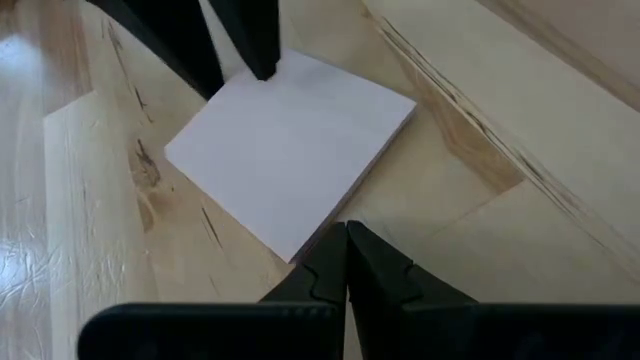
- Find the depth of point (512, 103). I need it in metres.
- 0.122 metres
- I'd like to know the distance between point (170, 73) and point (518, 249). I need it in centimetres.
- 18.0 centimetres
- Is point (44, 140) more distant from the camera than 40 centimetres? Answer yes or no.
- no
